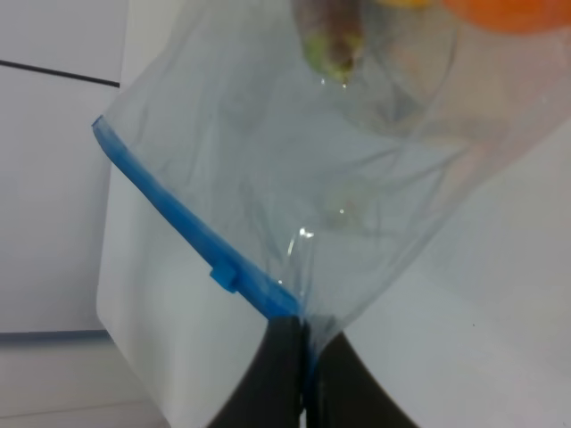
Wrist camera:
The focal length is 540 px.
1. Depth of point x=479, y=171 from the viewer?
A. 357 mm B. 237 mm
B. 237 mm
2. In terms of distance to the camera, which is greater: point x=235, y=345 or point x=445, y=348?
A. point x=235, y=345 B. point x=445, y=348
A. point x=235, y=345
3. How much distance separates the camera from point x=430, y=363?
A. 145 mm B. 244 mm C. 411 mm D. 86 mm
B. 244 mm
